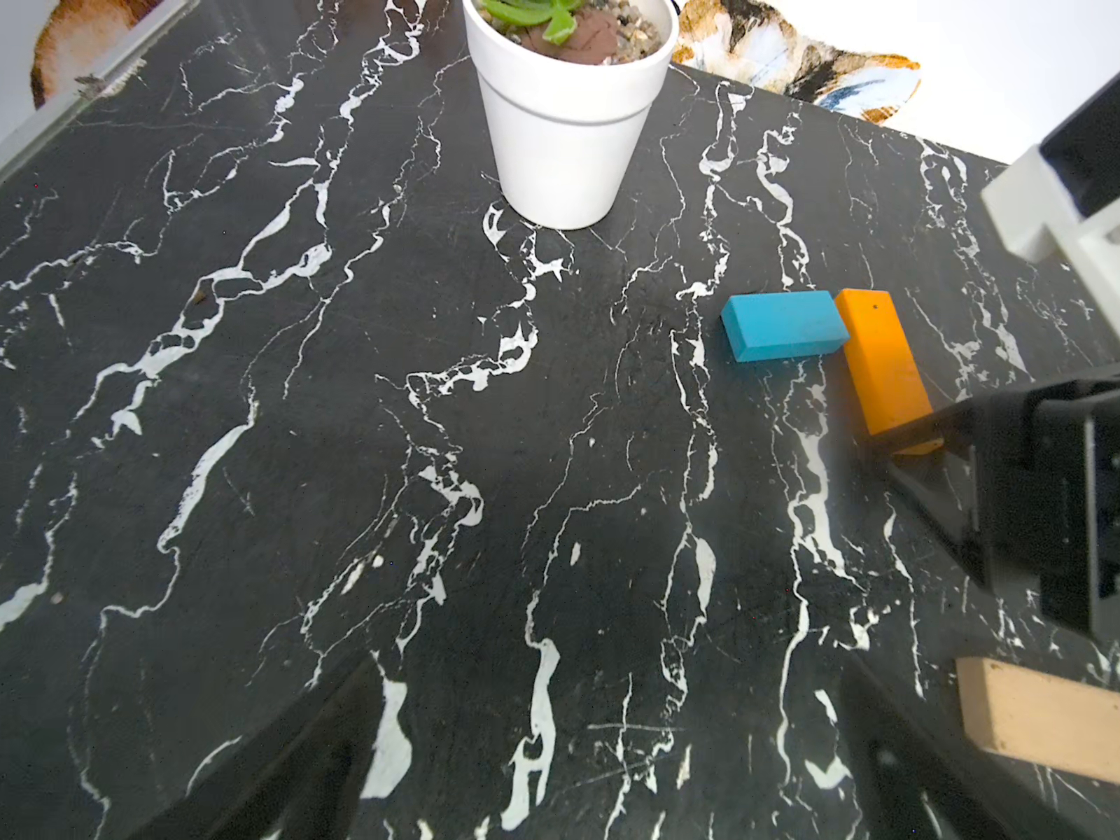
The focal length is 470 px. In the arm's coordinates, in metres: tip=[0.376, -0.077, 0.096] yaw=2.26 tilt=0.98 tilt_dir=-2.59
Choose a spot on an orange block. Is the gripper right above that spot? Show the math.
Orange block: pixel (885, 372)
Going straight down, the gripper lands at: (565, 677)
Error right in the picture ≈ 0.155 m
Error up in the picture ≈ 0.127 m
Picture right, in the arm's axes = (cos(yaw), sin(yaw)) = (cos(2.26), sin(2.26)) = (-0.636, 0.772)
Picture up, in the arm's axes = (-sin(yaw), cos(yaw)) = (-0.772, -0.636)
Move = error right × picture right + error up × picture up = 0.155 × (-0.636, 0.772) + 0.127 × (-0.772, -0.636) = (-0.197, 0.039) m
Target = tip + move = (0.376, -0.077) + (-0.197, 0.039) = (0.179, -0.038) m
Length of the move = √((-0.197)² + 0.039²) = 0.201 m
Lined up (within 0.02 m)? 0.201 ≥ 0.02, so no
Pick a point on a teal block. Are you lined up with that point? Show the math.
Teal block: pixel (787, 325)
Going straight down, the gripper lands at: (565, 677)
Error right in the picture ≈ 0.106 m
Error up in the picture ≈ 0.149 m
Picture right, in the arm's axes = (cos(yaw), sin(yaw)) = (cos(2.26), sin(2.26)) = (-0.636, 0.772)
Picture up, in the arm's axes = (-sin(yaw), cos(yaw)) = (-0.772, -0.636)
Move = error right × picture right + error up × picture up = 0.106 × (-0.636, 0.772) + 0.149 × (-0.772, -0.636) = (-0.182, -0.013) m
Target = tip + move = (0.376, -0.077) + (-0.182, -0.013) = (0.194, -0.090) m
Length of the move = √((-0.182)² + (-0.013)²) = 0.182 m
Lined up (within 0.02 m)? 0.182 ≥ 0.02, so no
